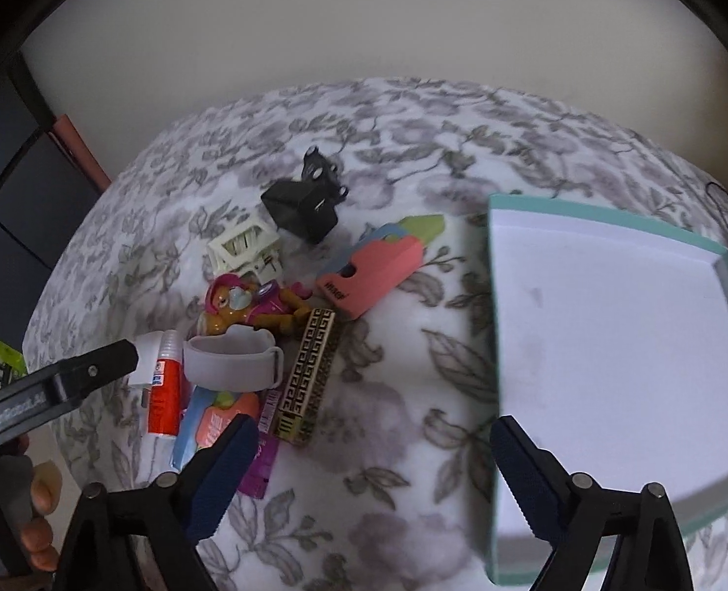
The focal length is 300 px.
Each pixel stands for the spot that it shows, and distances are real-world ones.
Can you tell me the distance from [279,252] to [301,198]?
53mm

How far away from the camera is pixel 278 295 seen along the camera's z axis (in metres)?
0.19

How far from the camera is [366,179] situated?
26.1 centimetres

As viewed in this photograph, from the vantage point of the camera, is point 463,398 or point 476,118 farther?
point 476,118

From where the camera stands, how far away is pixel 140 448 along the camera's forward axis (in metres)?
0.17

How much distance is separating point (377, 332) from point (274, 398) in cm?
7.4

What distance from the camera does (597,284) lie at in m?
0.17

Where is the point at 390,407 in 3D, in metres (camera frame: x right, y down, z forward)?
(0.014, 0.062, 0.158)

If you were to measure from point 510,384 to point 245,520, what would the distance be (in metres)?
0.18

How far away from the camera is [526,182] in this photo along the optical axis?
0.23m

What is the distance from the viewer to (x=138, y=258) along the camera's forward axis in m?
0.29

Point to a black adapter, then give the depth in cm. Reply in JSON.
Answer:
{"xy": [301, 212], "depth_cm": 20.3}

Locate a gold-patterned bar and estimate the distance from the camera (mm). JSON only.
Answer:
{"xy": [308, 378], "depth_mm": 156}

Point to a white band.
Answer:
(235,359)

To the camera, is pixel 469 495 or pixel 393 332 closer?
pixel 469 495

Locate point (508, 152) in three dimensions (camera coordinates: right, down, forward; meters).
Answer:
(0.140, -0.146, 0.251)

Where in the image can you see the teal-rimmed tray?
[500, 290]

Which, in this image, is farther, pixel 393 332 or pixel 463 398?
pixel 393 332

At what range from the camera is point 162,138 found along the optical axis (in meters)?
0.55

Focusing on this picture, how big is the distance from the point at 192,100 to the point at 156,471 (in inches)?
32.11

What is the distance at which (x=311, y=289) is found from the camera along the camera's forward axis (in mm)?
210
